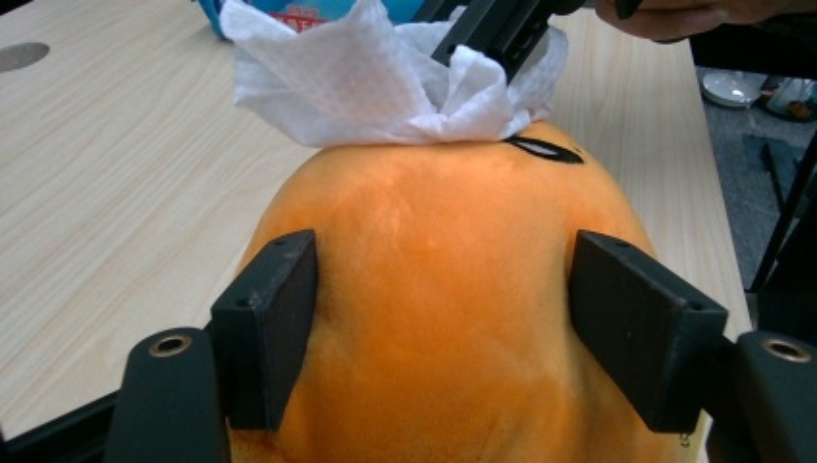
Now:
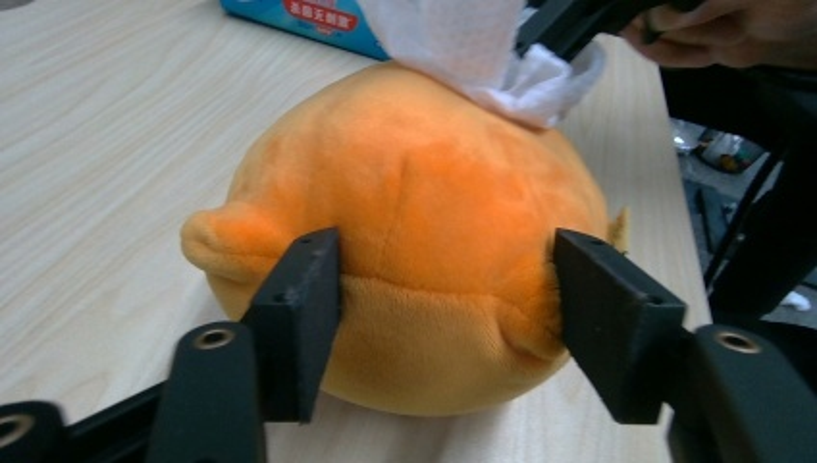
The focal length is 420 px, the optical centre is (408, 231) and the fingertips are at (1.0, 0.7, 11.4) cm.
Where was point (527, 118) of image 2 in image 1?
[468, 137]
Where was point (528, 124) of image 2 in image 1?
[477, 140]
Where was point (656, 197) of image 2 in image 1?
[681, 177]
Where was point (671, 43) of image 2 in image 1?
[657, 11]
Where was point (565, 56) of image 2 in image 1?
[511, 49]
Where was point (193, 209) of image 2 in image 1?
[184, 246]
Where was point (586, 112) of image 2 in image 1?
[599, 88]
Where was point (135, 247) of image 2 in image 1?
[129, 291]
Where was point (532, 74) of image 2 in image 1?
[463, 80]
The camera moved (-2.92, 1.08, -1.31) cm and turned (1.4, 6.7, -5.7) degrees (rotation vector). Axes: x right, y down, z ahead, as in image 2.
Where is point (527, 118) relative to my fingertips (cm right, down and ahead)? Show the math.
In image 1: (468, 137)
Lens distortion: small
Corrected for the turn = (468, 137) rotated by (-1.4, -6.7, 5.7) degrees = (427, 153)
Disparity in x = 427 - 527 = -100 px
Pixels from centre = 427 - 408 = 19 px
Depth = (focal length * move right - pixels from centre * move ahead) / disparity = (420 * (-2.92) - 19 * (-1.31)) / (-100) = (-1226.4 - (-24.89)) / (-100) = -1201.51 / (-100) = 12.0 cm
Right of the camera = (x - centre x) * depth / focal length = (527 - 408) * 12.0 / 420 = 3.4 cm
Down from the camera = (y - centre y) * depth / focal length = (118 - 231) * 12.0 / 420 = -3.2 cm
Offset = (right, down, depth) - fingertips = (3.4, -3.2, 12.0) - (1.0, 0.7, 11.4) = (2.4, -3.9, 0.6) cm
Would the fingertips close on that exact spot? no
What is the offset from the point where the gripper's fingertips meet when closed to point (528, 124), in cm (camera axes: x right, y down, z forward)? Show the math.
In image 1: (477, 140)
Lens distortion: small
Corrected for the turn = (477, 140) rotated by (-1.4, -6.7, 5.7) degrees = (435, 157)
Disparity in x = 435 - 528 = -93 px
Pixels from centre = 435 - 408 = 27 px
Depth = (focal length * move right - pixels from centre * move ahead) / disparity = (420 * (-2.92) - 27 * (-1.31)) / (-93) = (-1226.4 - (-35.37)) / (-93) = -1191.03 / (-93) = 12.8 cm
Right of the camera = (x - centre x) * depth / focal length = (528 - 408) * 12.8 / 420 = 3.7 cm
Down from the camera = (y - centre y) * depth / focal length = (124 - 231) * 12.8 / 420 = -3.3 cm
Offset = (right, down, depth) - fingertips = (3.7, -3.3, 12.8) - (1.0, 0.7, 11.4) = (2.7, -4.0, 1.4) cm
Would the fingertips close on that exact spot? no
